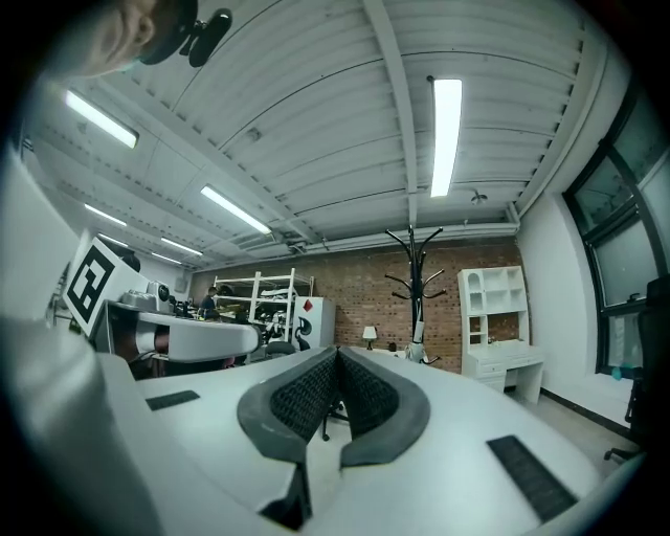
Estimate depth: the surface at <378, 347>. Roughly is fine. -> 8 ft.
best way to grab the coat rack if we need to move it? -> by its central pole, keeping it upright
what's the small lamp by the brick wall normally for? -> lighting up the area around it
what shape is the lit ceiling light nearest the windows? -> It's a long, narrow rectangle.
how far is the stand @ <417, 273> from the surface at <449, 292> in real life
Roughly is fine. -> 7 ft.
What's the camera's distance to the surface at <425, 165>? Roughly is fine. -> 5 ft.
